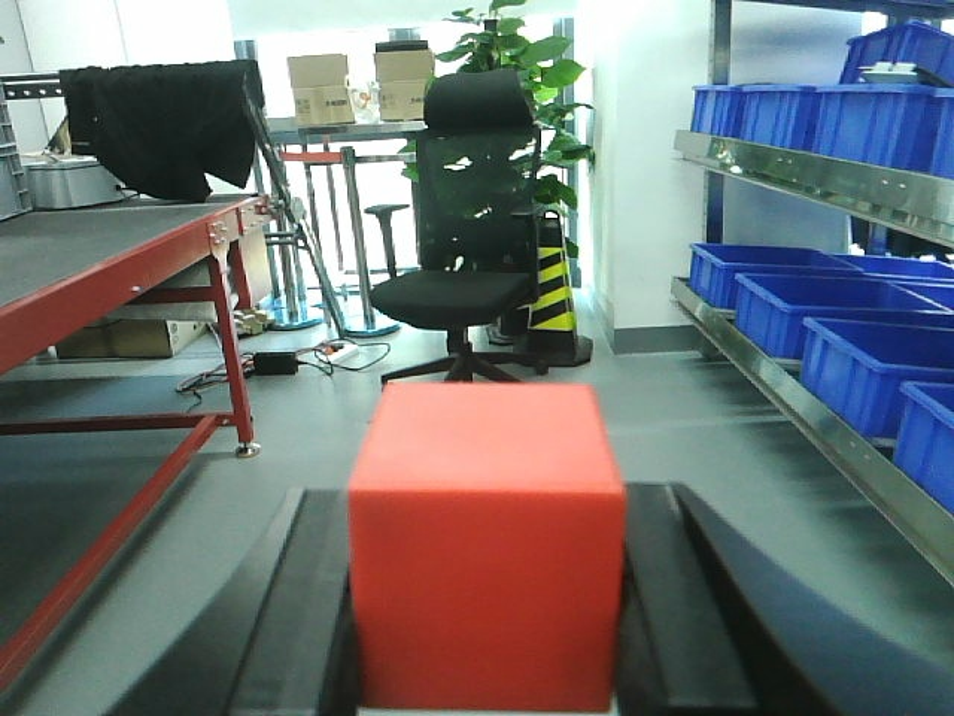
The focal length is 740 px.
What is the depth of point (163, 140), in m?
2.357
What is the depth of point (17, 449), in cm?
253.1
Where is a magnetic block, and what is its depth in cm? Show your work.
Pixel: (488, 583)
Endpoints: (349, 546), (623, 546)
Span in the image = 623 - 349 = 274 px
True span ≈ 3.1 cm
Depth = focal length · true span / span in the image = 740 · 3.1 / 274 = 8.4 cm
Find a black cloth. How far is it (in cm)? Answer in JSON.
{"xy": [151, 126], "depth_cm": 233.8}
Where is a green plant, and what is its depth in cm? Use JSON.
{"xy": [515, 45], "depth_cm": 317.6}
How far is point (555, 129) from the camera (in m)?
3.435
